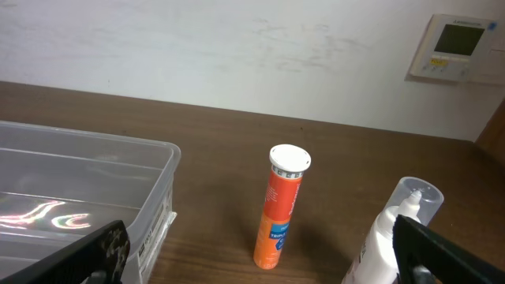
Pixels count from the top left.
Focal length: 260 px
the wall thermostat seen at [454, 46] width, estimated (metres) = 0.149
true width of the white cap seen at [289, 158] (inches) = 1.3
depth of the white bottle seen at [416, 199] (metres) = 0.188
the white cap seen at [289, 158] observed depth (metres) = 0.208
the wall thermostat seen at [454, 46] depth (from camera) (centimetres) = 54.4
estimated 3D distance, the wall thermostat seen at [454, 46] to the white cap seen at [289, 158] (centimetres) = 57.1
